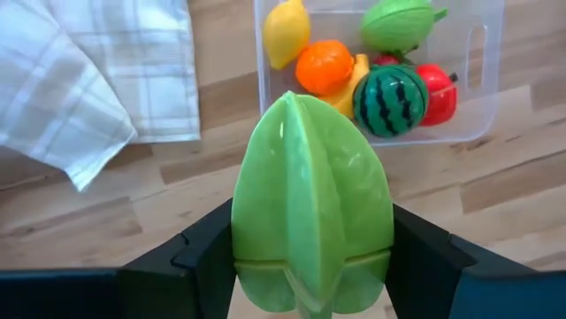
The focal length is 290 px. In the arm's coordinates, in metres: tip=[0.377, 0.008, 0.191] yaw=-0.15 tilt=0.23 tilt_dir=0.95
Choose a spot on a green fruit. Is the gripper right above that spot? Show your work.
Green fruit: pixel (313, 205)
Where the gripper would land: (311, 212)
Gap right in the picture ~ -0.006 m
Gap up in the picture ~ 0.012 m
Picture right, in the arm's axes = (cos(yaw), sin(yaw)) = (cos(-0.15), sin(-0.15)) = (0.989, -0.149)
Picture up, in the arm's axes = (-sin(yaw), cos(yaw)) = (0.149, 0.989)
Move = gap right * picture right + gap up * picture up = -0.006 * (0.989, -0.149) + 0.012 * (0.149, 0.989) = (-0.004, 0.013) m
New position = tip + move = (0.377, 0.008) + (-0.004, 0.013) = (0.373, 0.021) m
Length of the move = sqrt((-0.004)**2 + 0.013**2) = 0.014 m
Lined up (within 0.02 m)? 0.014 < 0.02, so yes
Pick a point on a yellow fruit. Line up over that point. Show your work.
Yellow fruit: pixel (287, 21)
Where the gripper would land: (311, 212)
Gap right in the picture ~ 0.009 m, ignoring height (the point only appears left of the landing spot because of the viewpoint)
Gap up in the picture ~ 0.120 m
Picture right, in the arm's axes = (cos(yaw), sin(yaw)) = (cos(-0.15), sin(-0.15)) = (0.989, -0.149)
Picture up, in the arm's axes = (-sin(yaw), cos(yaw)) = (0.149, 0.989)
Move = gap right * picture right + gap up * picture up = 0.009 * (0.989, -0.149) + 0.120 * (0.149, 0.989) = (0.027, 0.117) m
New position = tip + move = (0.377, 0.008) + (0.027, 0.117) = (0.404, 0.125) m
Length of the move = sqrt(0.027**2 + 0.117**2) = 0.120 m
Lined up before moving (within 0.02 m)? 0.120 >= 0.02, so no
